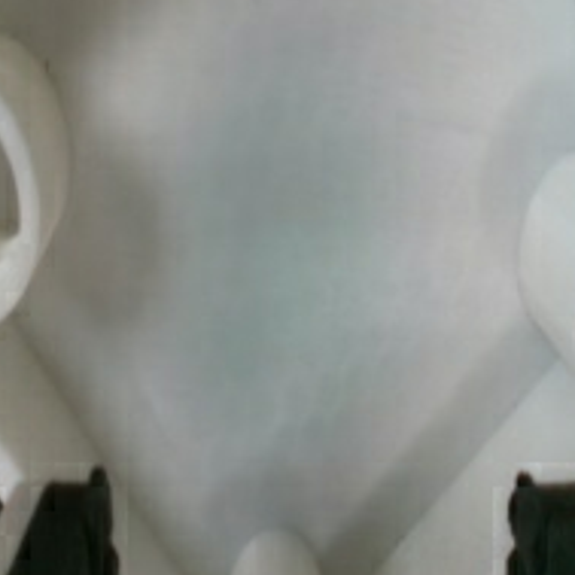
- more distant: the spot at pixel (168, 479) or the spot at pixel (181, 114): The spot at pixel (168, 479)
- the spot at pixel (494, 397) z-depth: 15.4 cm
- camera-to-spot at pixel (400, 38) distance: 12.4 cm
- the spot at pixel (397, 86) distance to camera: 12.7 cm
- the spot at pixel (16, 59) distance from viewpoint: 10.6 cm
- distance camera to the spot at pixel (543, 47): 13.0 cm
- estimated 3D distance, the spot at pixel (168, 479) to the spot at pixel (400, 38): 9.8 cm
